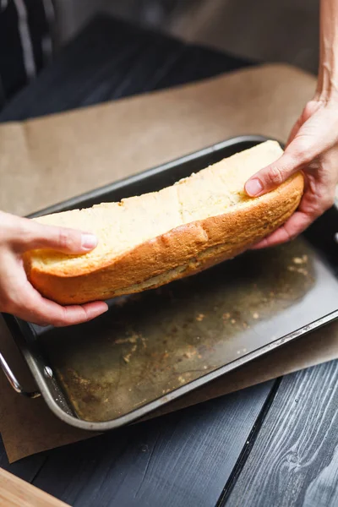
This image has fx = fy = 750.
1. How much does the loaf of bread measure along its longest side in millimetres?
265 mm
